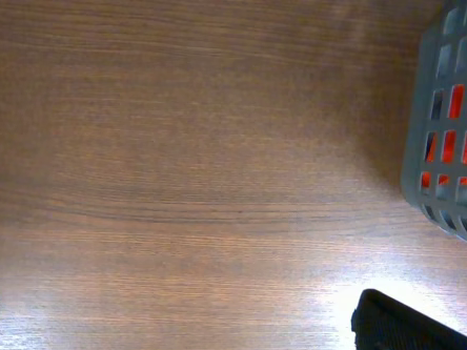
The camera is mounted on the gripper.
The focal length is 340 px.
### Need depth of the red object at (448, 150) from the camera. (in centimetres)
28.8cm

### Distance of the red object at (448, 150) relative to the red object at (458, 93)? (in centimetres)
4.8cm

